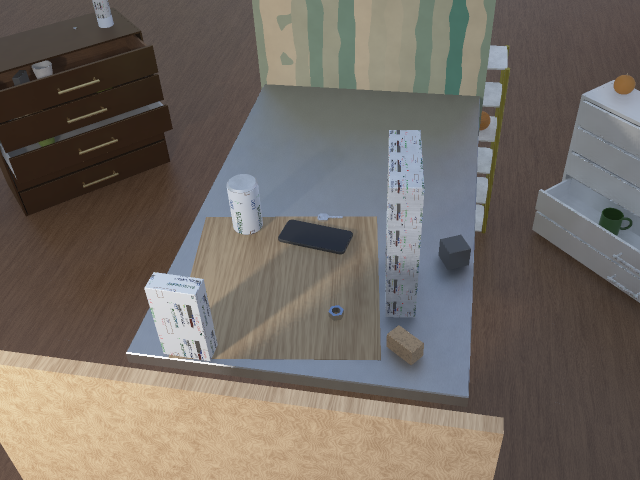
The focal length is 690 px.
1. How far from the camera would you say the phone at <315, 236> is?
148 centimeters
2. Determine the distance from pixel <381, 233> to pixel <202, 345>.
48 centimeters
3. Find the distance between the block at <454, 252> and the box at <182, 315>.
55 centimeters
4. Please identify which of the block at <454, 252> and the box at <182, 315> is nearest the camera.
The box
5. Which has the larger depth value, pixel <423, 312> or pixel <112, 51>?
Pixel <112, 51>
